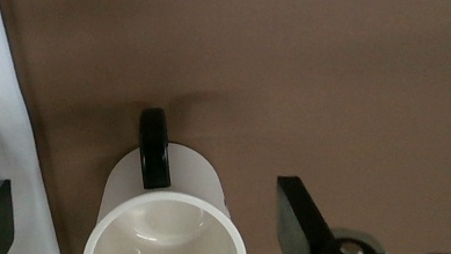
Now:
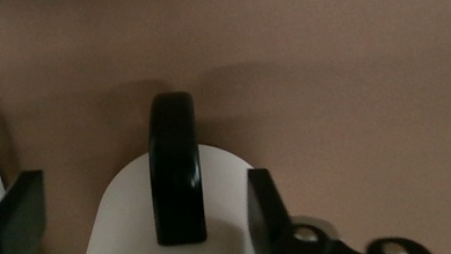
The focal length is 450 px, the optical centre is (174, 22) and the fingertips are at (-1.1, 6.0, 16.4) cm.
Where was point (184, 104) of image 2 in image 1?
[159, 114]
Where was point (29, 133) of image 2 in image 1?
[59, 135]
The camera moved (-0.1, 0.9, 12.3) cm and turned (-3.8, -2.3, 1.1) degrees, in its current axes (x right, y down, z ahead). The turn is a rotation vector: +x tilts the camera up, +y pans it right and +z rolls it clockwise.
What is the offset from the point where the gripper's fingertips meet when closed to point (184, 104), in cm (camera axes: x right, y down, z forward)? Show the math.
Match in image 1: (159, 114)
Lens distortion: small
Without the rotation = (159, 114) rotated by (3.8, 2.3, -1.1) degrees = (179, 83)
Shift in y = 83 - 104 = -21 px
Pixels from centre = 83 - 22 = 61 px
Depth = (focal length × move down - pixels from centre × move ahead) / shift = (450 × 0.9 - 61 × 12.3) / (-21) = (405 - 750.3) / (-21) = -345.3 / (-21) = 16.4 cm
Right of the camera = (x - centre x) × depth / focal length = (184 - 174) × 16.4 / 450 = 0.4 cm
Down from the camera = (y - centre y) × depth / focal length = (104 - 22) × 16.4 / 450 = 3.0 cm
From the fingertips = (right, down, depth) - fingertips = (0.4, 3.0, 16.4) - (-1.1, 6.0, 16.4) = (1.5, -3.0, 0.0) cm
If I closed now, would that point be between the fingertips? no
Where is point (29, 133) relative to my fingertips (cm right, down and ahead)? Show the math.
Match in image 1: (59, 135)
Lens distortion: small
Without the rotation = (59, 135) rotated by (3.8, 2.3, -1.1) degrees = (81, 105)
Shift in x = 81 - 29 = 52 px
Pixels from centre = 81 - 174 = -93 px
Depth = (focal length × move right - pixels from centre × move ahead) / shift = (450 × (-0.1) - (-93) × 12.3) / 52 = (-45 - (-1143.9)) / 52 = 1098.9 / 52 = 21.1 cm
Right of the camera = (x - centre x) × depth / focal length = (29 - 174) × 21.1 / 450 = -6.8 cm
Down from the camera = (y - centre y) × depth / focal length = (133 - 22) × 21.1 / 450 = 5.2 cm
From the fingertips = (right, down, depth) - fingertips = (-6.8, 5.2, 21.1) - (-1.1, 6.0, 16.4) = (-5.7, -0.8, 4.7) cm
If I closed now, would that point be between the fingertips? no
